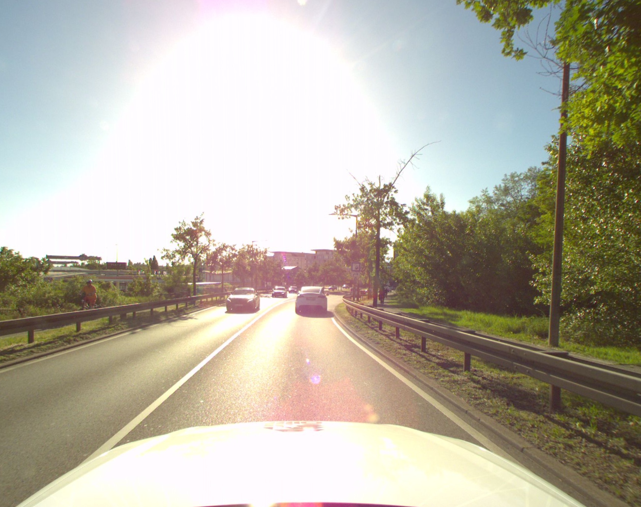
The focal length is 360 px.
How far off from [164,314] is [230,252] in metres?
22.6

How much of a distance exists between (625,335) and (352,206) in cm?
920

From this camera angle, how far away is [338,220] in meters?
14.6

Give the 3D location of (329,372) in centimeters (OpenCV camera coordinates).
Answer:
(14, 209, 627)

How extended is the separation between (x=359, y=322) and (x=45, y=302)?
45.3 ft

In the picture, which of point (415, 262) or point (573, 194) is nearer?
point (573, 194)

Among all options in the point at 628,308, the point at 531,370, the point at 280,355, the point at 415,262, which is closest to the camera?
the point at 531,370

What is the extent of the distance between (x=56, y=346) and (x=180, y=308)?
12.7 meters

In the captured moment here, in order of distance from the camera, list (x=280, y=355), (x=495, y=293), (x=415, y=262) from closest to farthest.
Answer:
(x=280, y=355) → (x=495, y=293) → (x=415, y=262)

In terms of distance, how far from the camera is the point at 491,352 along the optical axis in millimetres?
4985

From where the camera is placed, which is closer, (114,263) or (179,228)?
(179,228)

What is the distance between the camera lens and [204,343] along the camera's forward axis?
31.2ft

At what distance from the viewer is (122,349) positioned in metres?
8.11

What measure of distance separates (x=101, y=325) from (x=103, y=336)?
2.89 m

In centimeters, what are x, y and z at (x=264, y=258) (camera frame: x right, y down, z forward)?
(-1030, 90, 6421)

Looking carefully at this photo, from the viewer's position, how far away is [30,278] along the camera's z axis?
17394 mm

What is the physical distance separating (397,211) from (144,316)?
12.1 meters

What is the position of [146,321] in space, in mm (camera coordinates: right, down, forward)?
(-7116, 2701, 13813)

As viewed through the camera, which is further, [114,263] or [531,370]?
[114,263]

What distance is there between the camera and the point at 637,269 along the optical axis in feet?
32.9

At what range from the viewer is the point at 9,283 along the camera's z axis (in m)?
13.7

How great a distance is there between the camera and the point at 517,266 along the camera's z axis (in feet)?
55.1

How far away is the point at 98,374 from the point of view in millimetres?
5795
